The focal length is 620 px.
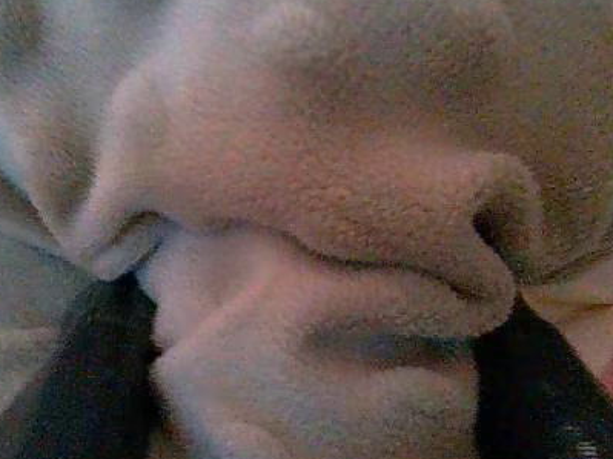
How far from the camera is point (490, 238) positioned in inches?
2.78

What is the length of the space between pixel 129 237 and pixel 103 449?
2.5 cm

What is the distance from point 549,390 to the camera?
69mm

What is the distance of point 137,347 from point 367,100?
38 mm

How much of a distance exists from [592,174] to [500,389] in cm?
2.7

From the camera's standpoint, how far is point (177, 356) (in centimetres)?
6.8

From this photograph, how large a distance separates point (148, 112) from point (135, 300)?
25 millimetres

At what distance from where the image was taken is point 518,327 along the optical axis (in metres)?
0.076

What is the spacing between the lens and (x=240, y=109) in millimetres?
61

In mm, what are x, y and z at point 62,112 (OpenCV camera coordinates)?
(-28, -13, 70)

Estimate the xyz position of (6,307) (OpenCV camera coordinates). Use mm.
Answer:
(-45, 12, 90)

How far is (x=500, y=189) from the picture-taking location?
0.210ft

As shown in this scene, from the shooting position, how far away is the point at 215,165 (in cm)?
6.2

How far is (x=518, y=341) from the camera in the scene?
0.075 meters

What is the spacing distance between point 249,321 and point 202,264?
10 mm

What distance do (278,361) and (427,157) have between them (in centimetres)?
2.5

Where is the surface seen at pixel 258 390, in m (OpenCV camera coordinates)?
(-0.005, 0.017, 0.063)

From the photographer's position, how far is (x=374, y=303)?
0.206 feet
